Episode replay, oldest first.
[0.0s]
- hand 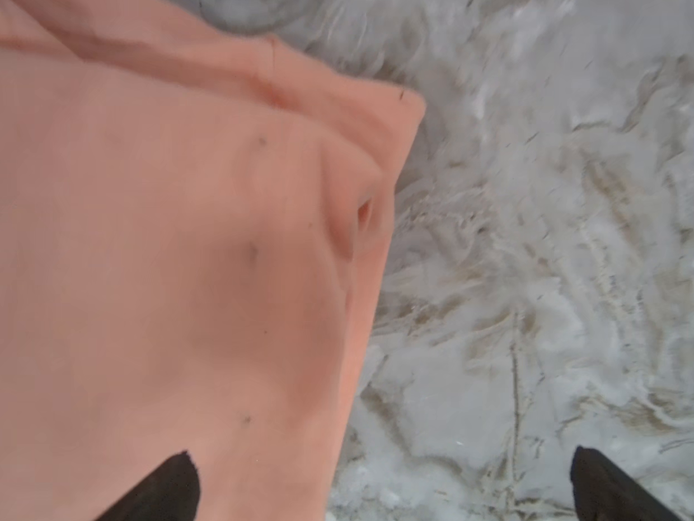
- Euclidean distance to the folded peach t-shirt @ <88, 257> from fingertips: 11 cm
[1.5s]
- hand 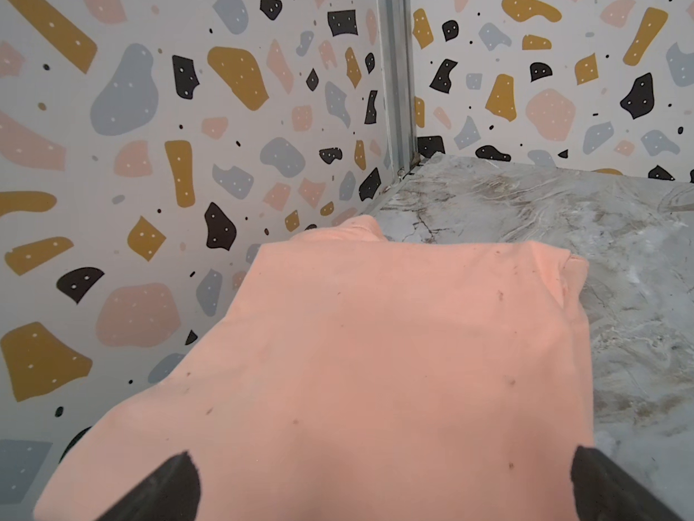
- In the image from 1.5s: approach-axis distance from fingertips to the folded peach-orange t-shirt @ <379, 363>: 9 cm
